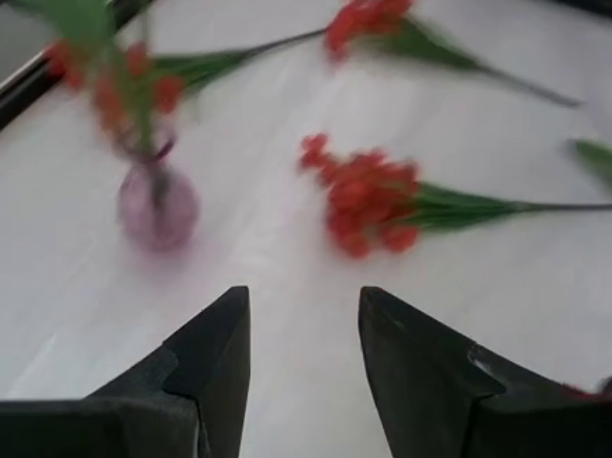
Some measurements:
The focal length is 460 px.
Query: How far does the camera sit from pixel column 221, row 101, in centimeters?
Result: Along the camera's viewing axis, pixel column 221, row 101 is 45.3 cm out.
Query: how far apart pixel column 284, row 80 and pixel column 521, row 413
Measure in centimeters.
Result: The vector from pixel column 284, row 80 to pixel column 521, row 413 has a length of 47.1 cm.
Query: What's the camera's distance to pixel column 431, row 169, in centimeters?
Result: The camera is separated from pixel column 431, row 169 by 45.1 cm.
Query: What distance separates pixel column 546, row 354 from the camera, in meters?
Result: Relative to the camera, pixel column 546, row 354 sits at a depth of 0.363 m.
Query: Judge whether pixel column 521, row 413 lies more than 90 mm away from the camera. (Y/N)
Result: N.
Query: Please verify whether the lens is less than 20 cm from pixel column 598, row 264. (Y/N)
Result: N.
